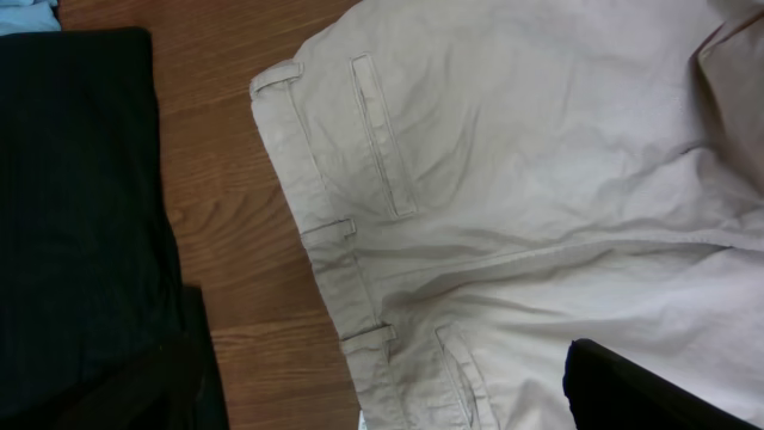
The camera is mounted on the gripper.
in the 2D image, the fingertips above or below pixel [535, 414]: above
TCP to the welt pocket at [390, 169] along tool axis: 0.26 m
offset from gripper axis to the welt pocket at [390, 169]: right: 0.01 m, down: 0.04 m
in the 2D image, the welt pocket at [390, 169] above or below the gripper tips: above
